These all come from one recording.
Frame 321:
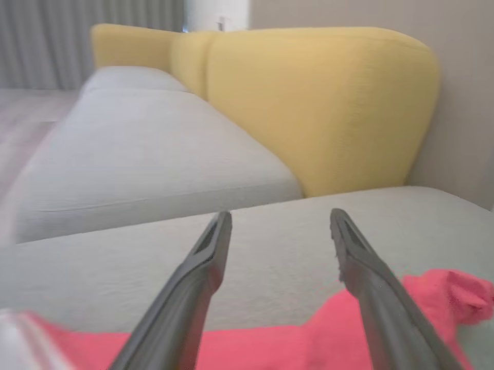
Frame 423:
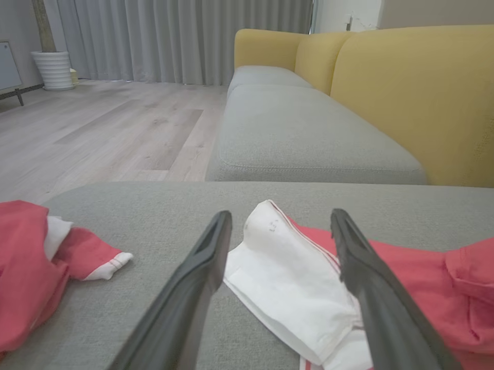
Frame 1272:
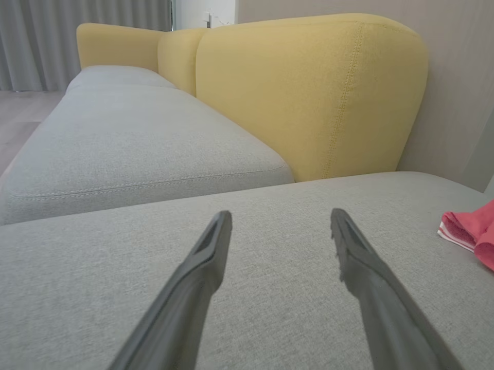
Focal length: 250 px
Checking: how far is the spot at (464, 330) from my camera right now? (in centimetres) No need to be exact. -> 17 cm
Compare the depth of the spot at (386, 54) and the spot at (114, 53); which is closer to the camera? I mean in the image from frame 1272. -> The spot at (386, 54)
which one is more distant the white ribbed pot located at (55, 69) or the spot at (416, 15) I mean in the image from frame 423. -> The white ribbed pot located at (55, 69)
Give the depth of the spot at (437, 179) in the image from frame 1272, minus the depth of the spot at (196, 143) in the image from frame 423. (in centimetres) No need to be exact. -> -109 cm
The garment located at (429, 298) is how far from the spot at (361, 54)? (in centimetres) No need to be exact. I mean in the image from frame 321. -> 49 cm
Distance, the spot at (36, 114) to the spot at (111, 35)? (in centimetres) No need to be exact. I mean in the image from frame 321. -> 89 cm
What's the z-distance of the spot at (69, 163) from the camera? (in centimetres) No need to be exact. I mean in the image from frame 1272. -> 47 cm
